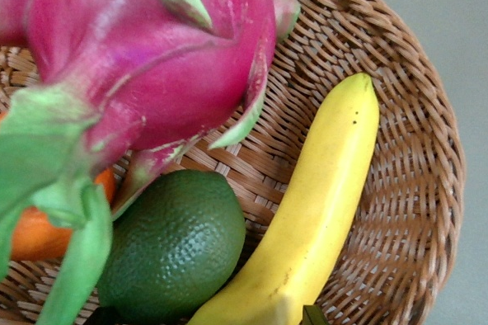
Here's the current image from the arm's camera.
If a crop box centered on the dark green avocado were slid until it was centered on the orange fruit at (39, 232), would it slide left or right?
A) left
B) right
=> A
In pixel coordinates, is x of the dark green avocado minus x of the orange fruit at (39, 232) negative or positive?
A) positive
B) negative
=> A
